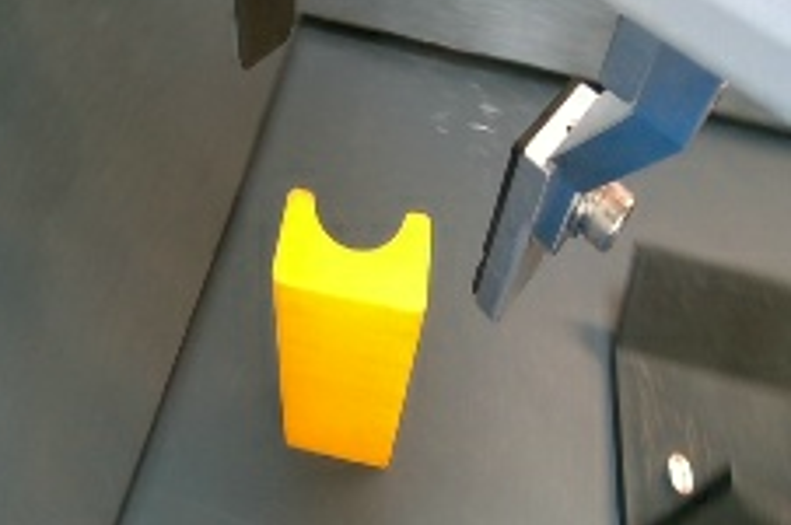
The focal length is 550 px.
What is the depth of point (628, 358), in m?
0.267
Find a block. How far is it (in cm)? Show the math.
Position in the image: (348, 323)
Edge pixels: (277, 315), (417, 344)
Size in pixels = sqrt((417 - 277)**2 + (344 - 315)**2) = 143 px
Actual size ~ 4.6 cm
Distance from the camera = focal length * actual size / size in pixels = 550 * 4.6 / 143 = 17.7 cm
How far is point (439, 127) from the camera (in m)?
0.343
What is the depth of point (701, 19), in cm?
6.0
